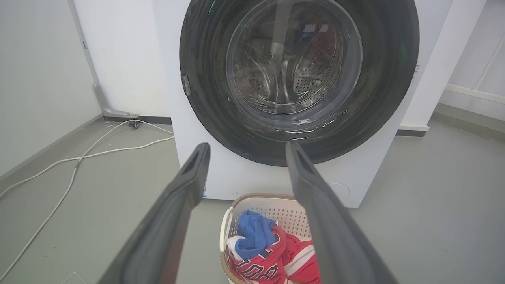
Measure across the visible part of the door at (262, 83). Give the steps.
Actual size ~ 48.8 cm
Opposite edges: (182, 83), (409, 83)
Apparent size = 409 - 182 = 227 px
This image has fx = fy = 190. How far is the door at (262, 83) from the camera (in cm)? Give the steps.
Distance from the camera = focal length * actual size / apparent size = 190 * 48.8 / 227 = 40.8 cm
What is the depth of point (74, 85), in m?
0.963
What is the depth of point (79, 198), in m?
0.717
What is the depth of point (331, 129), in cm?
48.1
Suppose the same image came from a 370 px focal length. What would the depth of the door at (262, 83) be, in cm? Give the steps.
Distance from the camera = focal length * actual size / apparent size = 370 * 48.8 / 227 = 79.5 cm
